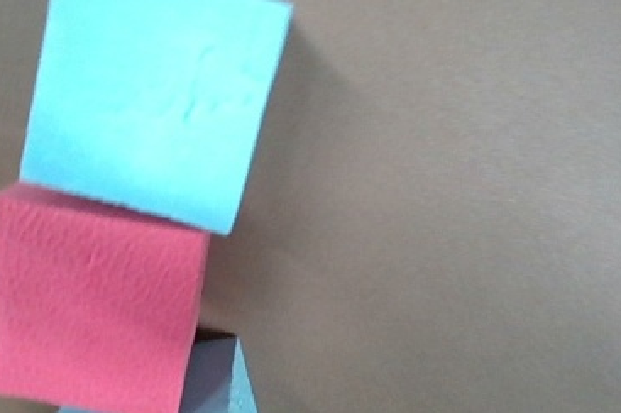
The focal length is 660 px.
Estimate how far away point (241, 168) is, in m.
0.172
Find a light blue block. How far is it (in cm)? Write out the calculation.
Position in the image: (159, 60)
Endpoints: (41, 59), (260, 120)
Span in the image = sqrt((260 - 41)^2 + (120 - 59)^2) = 227 px
Real span: about 5.8 cm
Distance from the camera = focal length * real span / span in the image = 660 * 5.8 / 227 = 16.9 cm
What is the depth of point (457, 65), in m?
0.216
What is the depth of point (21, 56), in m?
0.224
